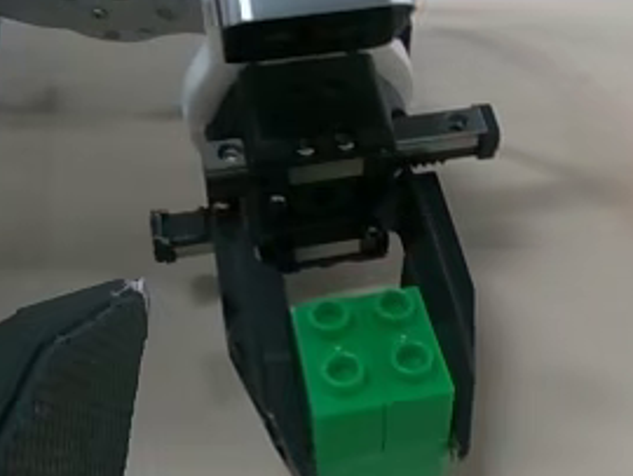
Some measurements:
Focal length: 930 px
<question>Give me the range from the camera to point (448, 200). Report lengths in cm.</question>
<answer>From where the picture was taken, point (448, 200) is about 30.0 centimetres away.</answer>
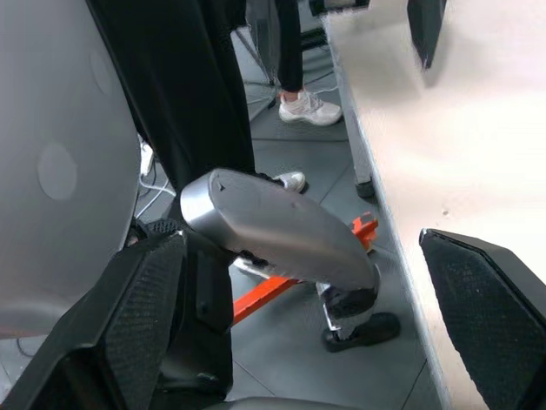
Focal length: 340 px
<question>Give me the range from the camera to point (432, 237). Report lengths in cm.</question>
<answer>From where the picture was taken, point (432, 237) is about 9.4 centimetres away.</answer>
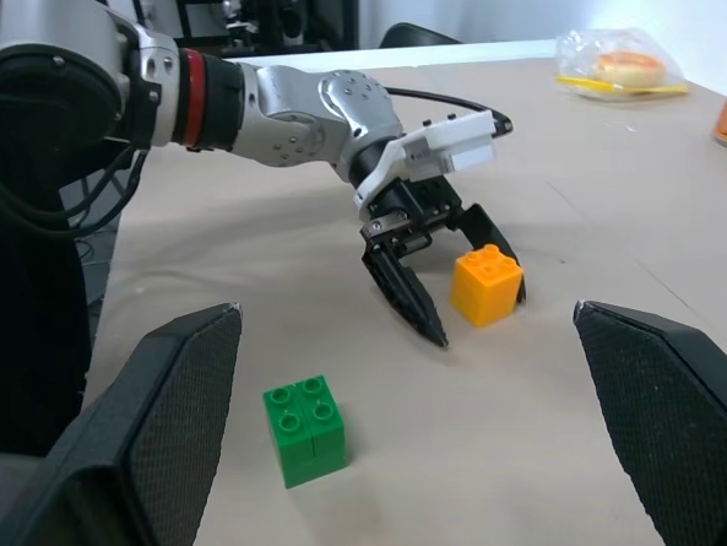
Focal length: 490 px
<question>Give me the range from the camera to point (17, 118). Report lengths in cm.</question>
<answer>From where the picture was taken, point (17, 118) is about 23.4 centimetres away.</answer>
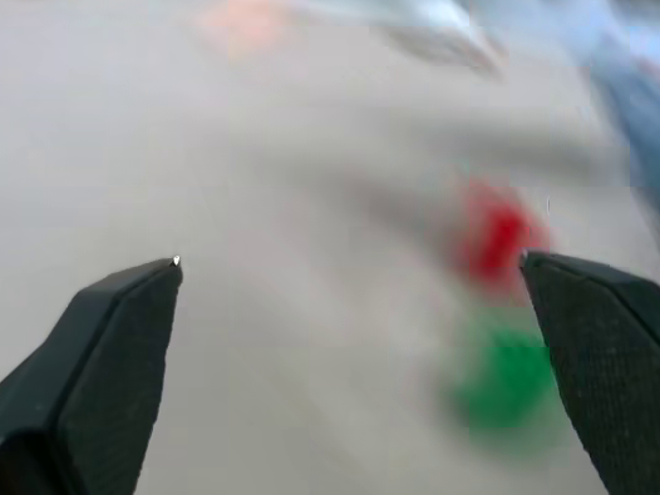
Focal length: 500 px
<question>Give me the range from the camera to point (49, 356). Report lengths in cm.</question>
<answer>From where the picture was taken, point (49, 356) is about 6.2 centimetres away.</answer>
